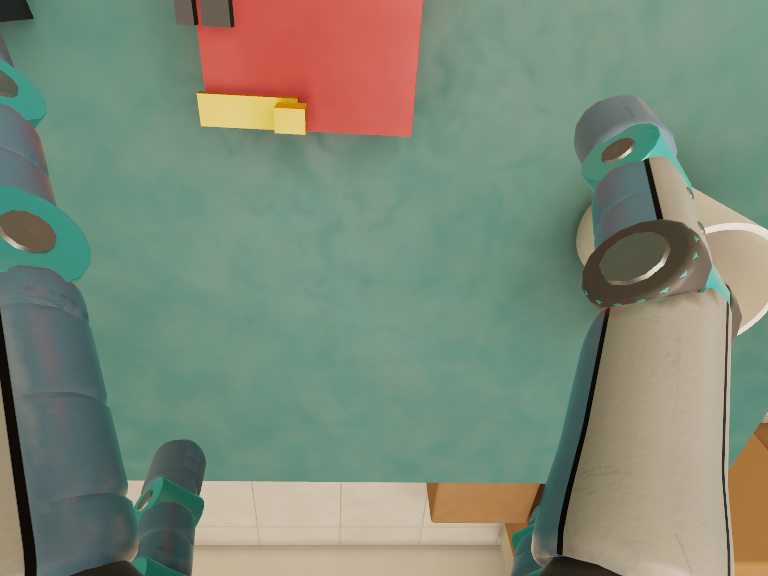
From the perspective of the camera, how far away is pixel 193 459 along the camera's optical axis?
0.143 metres

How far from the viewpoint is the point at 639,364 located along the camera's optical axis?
2.06 inches

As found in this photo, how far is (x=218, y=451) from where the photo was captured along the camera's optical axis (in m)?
0.472

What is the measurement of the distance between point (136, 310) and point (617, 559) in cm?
40.2

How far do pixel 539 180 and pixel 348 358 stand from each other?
20.9cm

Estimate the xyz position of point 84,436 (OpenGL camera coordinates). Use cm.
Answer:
(-2.9, -1.4, -4.6)

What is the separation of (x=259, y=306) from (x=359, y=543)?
1741 mm

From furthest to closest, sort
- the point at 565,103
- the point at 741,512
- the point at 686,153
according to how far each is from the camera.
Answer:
the point at 741,512 → the point at 686,153 → the point at 565,103

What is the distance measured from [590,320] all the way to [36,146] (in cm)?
40.4

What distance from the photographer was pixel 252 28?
0.234m

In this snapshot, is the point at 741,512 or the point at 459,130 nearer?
the point at 459,130

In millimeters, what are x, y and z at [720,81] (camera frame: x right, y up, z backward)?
(213, 130, -304)

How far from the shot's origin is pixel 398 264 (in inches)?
14.45

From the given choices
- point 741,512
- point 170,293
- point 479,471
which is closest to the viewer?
point 170,293

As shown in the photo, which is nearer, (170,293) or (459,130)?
(459,130)

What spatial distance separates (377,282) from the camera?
375 mm

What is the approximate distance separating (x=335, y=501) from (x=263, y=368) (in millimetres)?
1447

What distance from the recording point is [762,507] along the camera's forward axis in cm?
113.4

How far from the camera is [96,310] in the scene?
380 millimetres

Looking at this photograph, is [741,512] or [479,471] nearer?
[479,471]

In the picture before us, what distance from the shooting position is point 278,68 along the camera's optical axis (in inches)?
9.58

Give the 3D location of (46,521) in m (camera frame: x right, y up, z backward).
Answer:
(-0.028, -0.020, -0.040)

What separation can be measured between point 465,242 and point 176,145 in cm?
20.9
